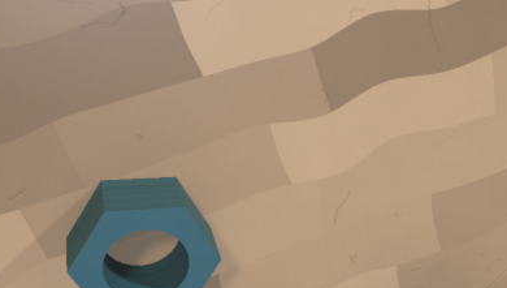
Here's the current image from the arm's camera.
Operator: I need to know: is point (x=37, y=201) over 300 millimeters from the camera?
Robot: No.
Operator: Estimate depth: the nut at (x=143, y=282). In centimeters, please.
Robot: Approximately 16.6 centimeters.
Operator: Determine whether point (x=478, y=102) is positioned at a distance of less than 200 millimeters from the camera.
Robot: Yes.
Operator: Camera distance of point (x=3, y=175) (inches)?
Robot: Approximately 6.2 inches.
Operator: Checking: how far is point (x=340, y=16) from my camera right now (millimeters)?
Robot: Approximately 158 millimeters.
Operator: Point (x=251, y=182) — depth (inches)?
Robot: Approximately 6.7 inches.
